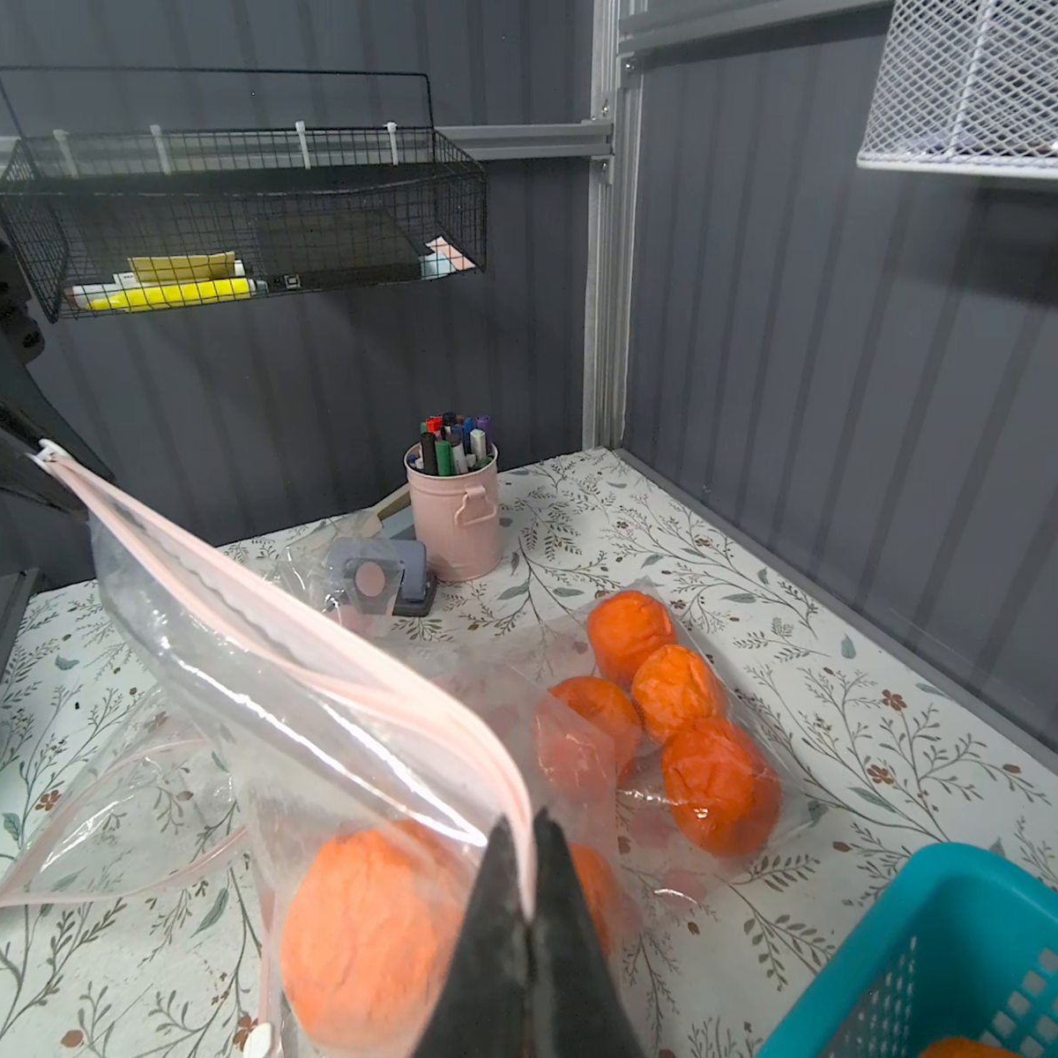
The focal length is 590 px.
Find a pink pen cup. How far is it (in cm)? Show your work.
Location: (457, 504)
Edges: (413, 514), (498, 510)
Size in pixels = √((498 - 413)² + (514 - 510)²) = 85 px
Real size ≈ 8.6 cm
Depth = focal length × real size / size in pixels = 590 × 8.6 / 85 = 59.7 cm
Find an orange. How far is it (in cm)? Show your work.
Location: (721, 780)
Edges: (675, 821), (765, 759)
Size in pixels = √((765 - 675)² + (821 - 759)²) = 109 px
Real size ≈ 6.6 cm
Depth = focal length × real size / size in pixels = 590 × 6.6 / 109 = 35.7 cm
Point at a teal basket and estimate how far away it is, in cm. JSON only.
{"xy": [974, 957], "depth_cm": 27.5}
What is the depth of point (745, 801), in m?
0.357
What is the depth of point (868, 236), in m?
0.501
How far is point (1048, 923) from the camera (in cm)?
25.4
